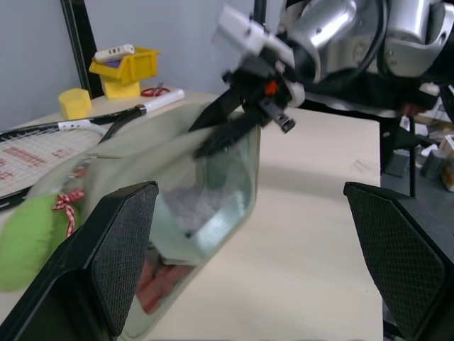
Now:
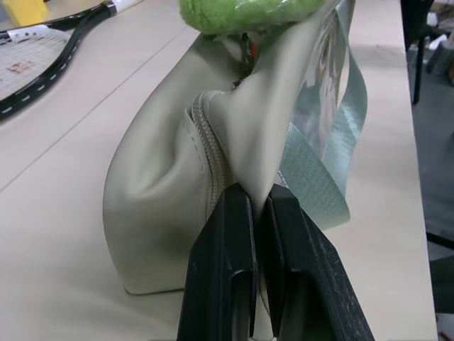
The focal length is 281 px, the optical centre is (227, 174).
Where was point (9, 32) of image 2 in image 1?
[59, 123]
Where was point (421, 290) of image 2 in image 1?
out of view
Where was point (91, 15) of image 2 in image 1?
[126, 115]
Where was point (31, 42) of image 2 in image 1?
[75, 132]
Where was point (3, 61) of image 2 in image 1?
[49, 147]
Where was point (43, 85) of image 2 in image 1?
hidden
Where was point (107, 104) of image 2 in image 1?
hidden
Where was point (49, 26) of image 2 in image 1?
[91, 121]
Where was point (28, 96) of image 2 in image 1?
hidden
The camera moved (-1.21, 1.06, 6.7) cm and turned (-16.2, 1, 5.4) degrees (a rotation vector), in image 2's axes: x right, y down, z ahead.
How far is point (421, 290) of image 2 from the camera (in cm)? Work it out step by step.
In image 1: out of view, so can't triangulate
Depth ~ 19.8 cm
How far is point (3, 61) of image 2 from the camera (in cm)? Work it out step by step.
In image 1: (49, 147)
Lens distortion: too large to triangulate
Depth ~ 43.0 cm
